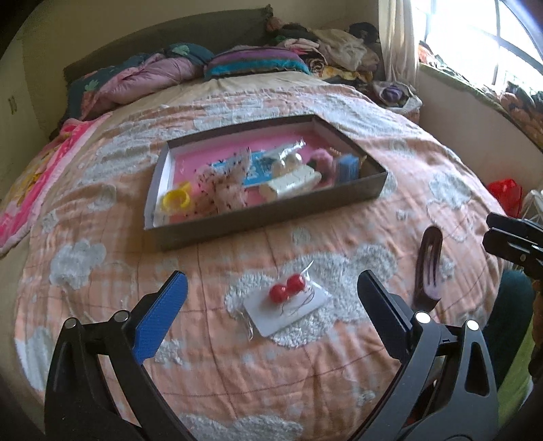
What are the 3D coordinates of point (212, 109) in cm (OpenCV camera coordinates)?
(-17.0, -31.4, 54.0)

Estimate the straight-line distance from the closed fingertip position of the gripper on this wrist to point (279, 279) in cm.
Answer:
7.1

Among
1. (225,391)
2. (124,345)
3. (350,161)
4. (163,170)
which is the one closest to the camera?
(124,345)

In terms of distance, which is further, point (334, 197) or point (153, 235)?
point (334, 197)

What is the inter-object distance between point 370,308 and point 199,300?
0.153 m

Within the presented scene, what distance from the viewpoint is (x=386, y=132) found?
414mm

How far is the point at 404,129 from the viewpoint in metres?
0.435

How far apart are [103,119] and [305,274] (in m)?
1.220

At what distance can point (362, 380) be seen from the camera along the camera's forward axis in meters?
0.128

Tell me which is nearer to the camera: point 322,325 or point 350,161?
point 322,325

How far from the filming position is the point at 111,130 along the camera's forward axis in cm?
52.2

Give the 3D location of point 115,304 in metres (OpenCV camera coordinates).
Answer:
(-0.169, 0.096, 0.165)

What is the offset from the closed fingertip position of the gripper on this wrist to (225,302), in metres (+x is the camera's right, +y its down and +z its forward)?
(-0.042, 0.045, 0.049)

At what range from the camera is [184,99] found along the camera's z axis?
691 millimetres

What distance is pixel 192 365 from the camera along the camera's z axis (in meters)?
0.139

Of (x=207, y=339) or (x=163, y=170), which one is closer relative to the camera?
(x=207, y=339)

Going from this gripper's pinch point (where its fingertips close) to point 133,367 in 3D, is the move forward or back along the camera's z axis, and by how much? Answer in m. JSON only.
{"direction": "back", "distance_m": 0.091}

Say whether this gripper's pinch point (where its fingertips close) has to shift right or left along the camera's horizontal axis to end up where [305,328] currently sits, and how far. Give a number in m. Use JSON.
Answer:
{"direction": "right", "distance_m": 0.031}

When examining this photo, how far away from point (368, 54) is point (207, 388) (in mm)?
2102

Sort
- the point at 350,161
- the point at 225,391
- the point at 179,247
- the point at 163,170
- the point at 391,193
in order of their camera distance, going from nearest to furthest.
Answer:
1. the point at 225,391
2. the point at 179,247
3. the point at 350,161
4. the point at 391,193
5. the point at 163,170

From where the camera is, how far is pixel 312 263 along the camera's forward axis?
0.208 metres

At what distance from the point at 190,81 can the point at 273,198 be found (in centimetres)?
122.3

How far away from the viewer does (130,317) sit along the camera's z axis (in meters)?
0.062

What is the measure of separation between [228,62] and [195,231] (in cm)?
114.6

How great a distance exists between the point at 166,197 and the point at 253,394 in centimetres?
23.8

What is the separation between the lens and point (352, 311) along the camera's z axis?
17.2 centimetres

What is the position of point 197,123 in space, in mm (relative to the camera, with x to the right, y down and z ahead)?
(-187, -233, 469)
